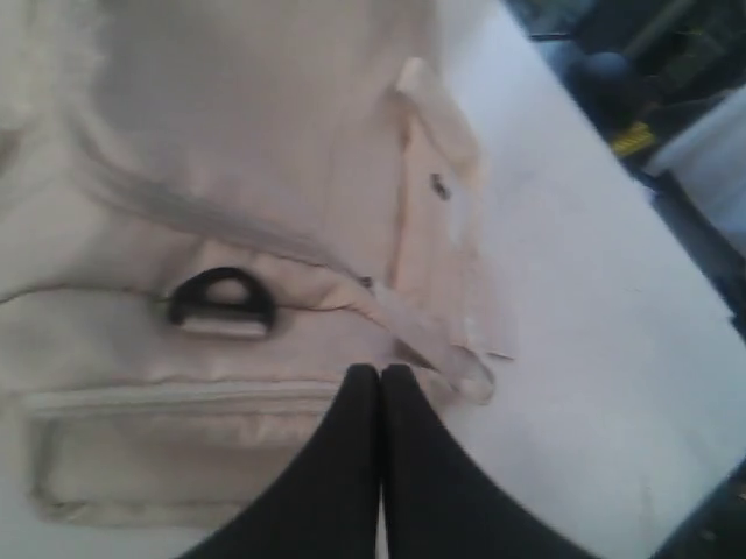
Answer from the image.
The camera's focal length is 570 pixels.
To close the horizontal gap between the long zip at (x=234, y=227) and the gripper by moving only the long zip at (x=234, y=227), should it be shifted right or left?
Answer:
right
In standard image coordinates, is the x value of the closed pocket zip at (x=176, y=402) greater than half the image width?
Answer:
no
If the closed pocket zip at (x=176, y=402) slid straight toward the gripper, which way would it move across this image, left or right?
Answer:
right
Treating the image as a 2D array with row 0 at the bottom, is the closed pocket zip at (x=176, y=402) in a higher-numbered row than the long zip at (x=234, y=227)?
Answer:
no
